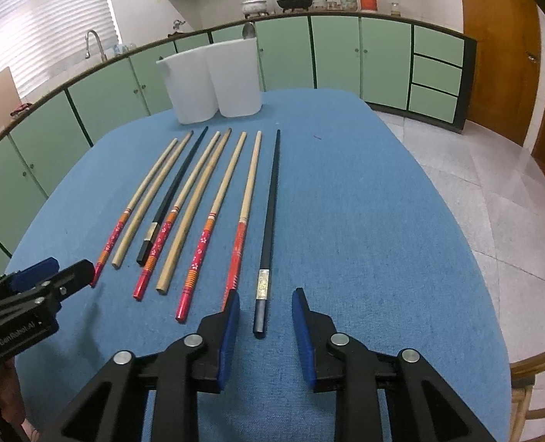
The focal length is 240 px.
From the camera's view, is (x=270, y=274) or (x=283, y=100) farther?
(x=283, y=100)

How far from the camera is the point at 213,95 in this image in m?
0.331

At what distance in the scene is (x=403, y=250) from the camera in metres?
0.145

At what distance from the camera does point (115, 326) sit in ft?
0.412

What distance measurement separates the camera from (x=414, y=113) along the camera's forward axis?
142.1 centimetres

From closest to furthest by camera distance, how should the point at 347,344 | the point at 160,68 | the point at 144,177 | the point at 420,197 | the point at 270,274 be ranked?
1. the point at 347,344
2. the point at 270,274
3. the point at 420,197
4. the point at 144,177
5. the point at 160,68

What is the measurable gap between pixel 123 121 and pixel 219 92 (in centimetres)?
142.4

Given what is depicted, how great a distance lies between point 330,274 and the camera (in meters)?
0.140

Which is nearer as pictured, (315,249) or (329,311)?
(329,311)

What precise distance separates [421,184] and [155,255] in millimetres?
238

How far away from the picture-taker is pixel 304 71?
161.8 centimetres

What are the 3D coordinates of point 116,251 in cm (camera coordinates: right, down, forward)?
(-13.7, 2.5, 17.5)

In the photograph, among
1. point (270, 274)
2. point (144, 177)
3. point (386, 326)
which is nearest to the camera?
point (386, 326)

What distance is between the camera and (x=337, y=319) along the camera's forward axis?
0.390 feet

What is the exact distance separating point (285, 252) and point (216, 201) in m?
0.078

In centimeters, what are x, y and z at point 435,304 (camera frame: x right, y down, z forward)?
(10.0, 4.9, 11.3)

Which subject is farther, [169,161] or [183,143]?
[183,143]

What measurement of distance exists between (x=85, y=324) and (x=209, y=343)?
13.5 cm

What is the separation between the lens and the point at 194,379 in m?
0.058

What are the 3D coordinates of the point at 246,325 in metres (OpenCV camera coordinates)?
(-0.014, 0.058, 0.123)

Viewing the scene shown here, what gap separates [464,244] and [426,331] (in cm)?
8.4

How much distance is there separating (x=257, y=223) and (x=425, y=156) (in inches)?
52.98

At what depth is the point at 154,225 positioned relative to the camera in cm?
18.5
